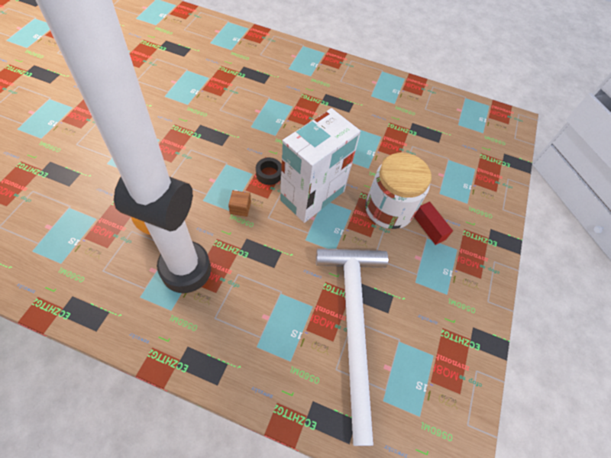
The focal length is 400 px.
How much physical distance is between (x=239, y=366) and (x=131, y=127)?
355 millimetres

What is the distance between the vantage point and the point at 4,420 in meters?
1.137

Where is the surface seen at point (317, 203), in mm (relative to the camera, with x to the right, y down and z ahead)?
(19, -42, 657)

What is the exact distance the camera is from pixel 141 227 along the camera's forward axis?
605mm

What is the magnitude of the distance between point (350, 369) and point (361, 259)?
0.164 metres

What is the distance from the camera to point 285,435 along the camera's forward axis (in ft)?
1.690

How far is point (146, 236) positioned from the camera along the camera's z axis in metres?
0.642

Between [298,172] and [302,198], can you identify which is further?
[302,198]

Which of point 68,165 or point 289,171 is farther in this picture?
point 68,165

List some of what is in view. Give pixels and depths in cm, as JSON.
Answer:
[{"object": "block", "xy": [433, 223], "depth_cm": 65.7}, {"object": "jar", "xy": [398, 190], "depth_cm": 59.4}, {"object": "hammer", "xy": [356, 331], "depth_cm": 56.4}]

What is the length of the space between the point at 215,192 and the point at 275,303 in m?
0.224

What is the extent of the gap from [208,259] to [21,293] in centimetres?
27.1

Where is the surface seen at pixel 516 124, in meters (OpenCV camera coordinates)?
(0.437, -0.216, 0.834)

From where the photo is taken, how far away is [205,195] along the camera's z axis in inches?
27.13

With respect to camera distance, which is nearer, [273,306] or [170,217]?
[170,217]

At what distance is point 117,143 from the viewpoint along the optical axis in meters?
0.342

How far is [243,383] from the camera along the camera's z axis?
543 mm

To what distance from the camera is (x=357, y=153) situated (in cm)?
76.2
